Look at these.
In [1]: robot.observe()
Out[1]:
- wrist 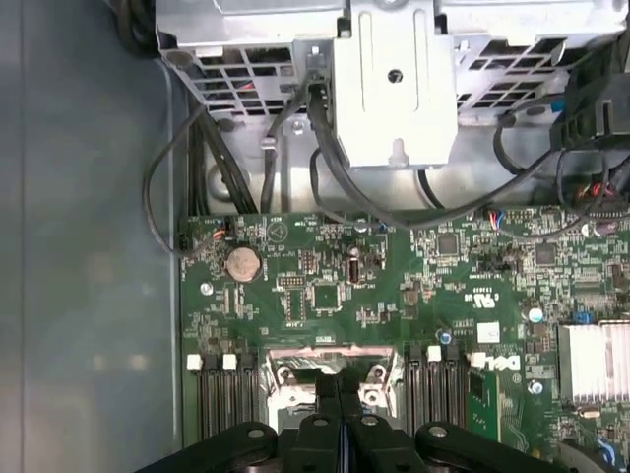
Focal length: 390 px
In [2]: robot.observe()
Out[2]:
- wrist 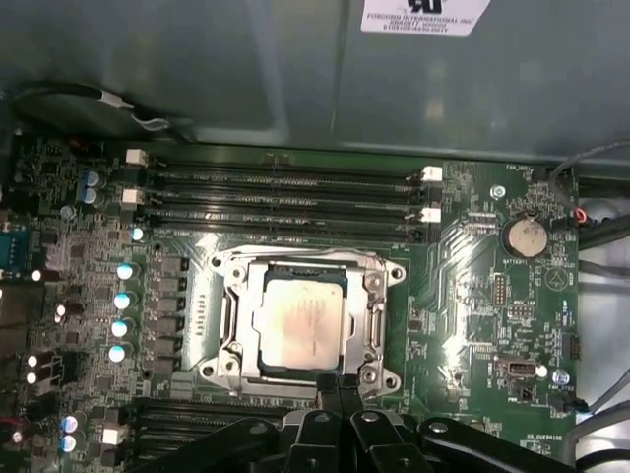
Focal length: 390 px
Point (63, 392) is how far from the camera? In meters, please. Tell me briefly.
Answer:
Roughly 0.199 m.
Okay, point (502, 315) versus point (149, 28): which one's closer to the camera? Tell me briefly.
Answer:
Point (149, 28), by the look of it.
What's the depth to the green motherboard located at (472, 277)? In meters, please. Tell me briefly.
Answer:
Somewhere near 0.204 m.
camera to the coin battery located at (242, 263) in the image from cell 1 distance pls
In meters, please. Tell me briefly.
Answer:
I'd estimate 0.231 m.
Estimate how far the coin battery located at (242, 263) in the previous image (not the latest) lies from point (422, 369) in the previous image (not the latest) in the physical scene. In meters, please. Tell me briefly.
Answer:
Approximately 0.123 m.
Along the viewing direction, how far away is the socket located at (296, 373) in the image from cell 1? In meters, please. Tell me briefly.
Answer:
Depth: 0.232 m.
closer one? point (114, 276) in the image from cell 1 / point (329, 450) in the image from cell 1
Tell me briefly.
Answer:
Point (329, 450) in the image from cell 1 sits closer.
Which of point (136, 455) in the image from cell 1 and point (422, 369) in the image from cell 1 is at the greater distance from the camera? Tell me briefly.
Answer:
It's point (422, 369) in the image from cell 1.
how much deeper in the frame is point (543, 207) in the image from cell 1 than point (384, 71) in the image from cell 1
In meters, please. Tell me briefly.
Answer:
The gap is 0.078 m.
